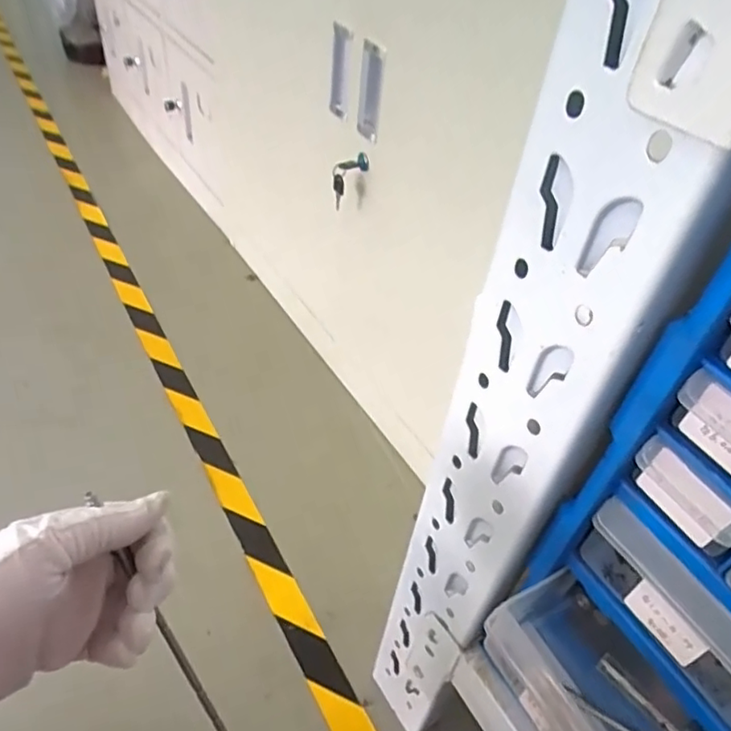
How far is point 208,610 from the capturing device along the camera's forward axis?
2.351ft

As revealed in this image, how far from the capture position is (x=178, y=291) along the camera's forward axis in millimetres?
1185

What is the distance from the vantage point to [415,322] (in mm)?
1336

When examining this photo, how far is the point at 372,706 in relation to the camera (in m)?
0.67

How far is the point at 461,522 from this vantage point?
410 millimetres

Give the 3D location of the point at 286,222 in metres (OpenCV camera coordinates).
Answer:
(-0.166, -0.302, 1.250)

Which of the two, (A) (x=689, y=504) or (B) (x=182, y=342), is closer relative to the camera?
(A) (x=689, y=504)

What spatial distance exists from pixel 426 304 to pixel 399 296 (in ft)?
0.21

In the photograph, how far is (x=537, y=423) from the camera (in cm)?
30.7

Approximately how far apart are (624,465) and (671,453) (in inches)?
0.92

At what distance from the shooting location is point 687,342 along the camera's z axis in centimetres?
23.4

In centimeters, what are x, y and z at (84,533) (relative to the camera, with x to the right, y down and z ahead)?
(-11.6, 6.9, 24.6)

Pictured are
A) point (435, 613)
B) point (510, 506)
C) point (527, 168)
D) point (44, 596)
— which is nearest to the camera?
point (44, 596)

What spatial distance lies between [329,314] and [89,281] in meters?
0.49

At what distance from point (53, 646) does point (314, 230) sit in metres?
1.08

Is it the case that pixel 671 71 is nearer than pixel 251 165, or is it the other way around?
pixel 671 71

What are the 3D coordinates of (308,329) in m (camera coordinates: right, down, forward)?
(-0.116, -0.074, 1.214)

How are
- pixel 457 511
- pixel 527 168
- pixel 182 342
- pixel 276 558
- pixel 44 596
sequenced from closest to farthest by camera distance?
pixel 44 596
pixel 527 168
pixel 457 511
pixel 276 558
pixel 182 342

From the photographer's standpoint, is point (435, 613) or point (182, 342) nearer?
point (435, 613)

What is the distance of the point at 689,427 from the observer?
257 millimetres

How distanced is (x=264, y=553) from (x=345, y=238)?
0.70 meters

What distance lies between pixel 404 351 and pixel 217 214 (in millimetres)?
505

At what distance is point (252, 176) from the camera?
1.16 metres
